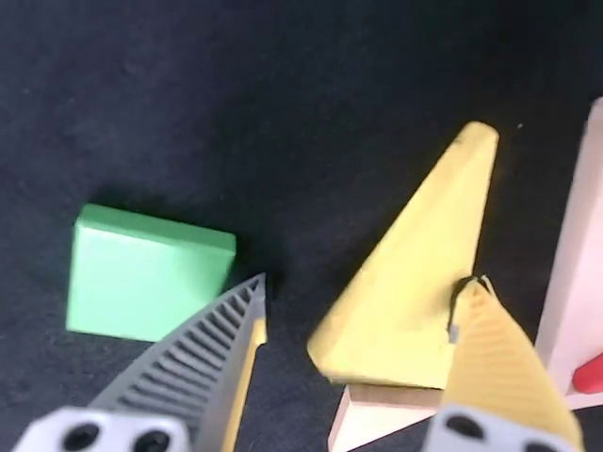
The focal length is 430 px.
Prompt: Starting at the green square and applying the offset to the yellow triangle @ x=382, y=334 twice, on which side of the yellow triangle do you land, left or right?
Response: right

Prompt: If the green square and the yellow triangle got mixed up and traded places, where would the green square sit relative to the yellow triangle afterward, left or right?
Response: right

